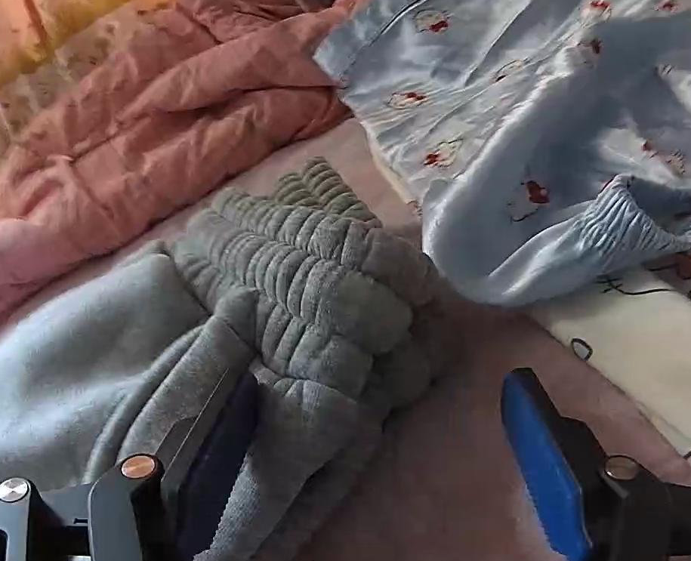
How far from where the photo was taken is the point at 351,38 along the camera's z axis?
36.9cm

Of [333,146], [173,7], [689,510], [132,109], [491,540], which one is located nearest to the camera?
[689,510]

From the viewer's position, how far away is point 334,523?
134 millimetres

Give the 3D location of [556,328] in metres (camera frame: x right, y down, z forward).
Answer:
(0.066, 0.016, 0.135)

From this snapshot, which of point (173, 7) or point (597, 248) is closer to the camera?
point (597, 248)

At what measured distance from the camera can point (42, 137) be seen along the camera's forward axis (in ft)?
2.186

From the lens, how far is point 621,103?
19.5 centimetres

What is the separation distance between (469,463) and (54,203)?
0.514 metres

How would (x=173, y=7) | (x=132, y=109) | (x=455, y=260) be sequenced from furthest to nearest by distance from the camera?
(x=173, y=7), (x=132, y=109), (x=455, y=260)

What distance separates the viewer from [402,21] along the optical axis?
0.346m

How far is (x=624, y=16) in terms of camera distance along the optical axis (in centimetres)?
21.0

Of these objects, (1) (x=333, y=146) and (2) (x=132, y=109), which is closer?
(1) (x=333, y=146)

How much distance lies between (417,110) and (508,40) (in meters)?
0.097

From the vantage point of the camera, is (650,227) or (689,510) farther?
(650,227)

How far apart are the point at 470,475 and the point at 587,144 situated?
0.495ft

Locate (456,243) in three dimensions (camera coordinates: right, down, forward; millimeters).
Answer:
(39, -13, 158)

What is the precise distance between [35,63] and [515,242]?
146.6cm

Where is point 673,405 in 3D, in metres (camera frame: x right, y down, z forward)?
(0.084, 0.034, 0.095)

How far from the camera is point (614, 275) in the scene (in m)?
0.132

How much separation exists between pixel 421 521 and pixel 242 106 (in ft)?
1.434

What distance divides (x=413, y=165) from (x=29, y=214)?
1.533 ft

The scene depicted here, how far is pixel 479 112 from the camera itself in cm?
28.1

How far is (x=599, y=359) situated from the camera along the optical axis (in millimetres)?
118
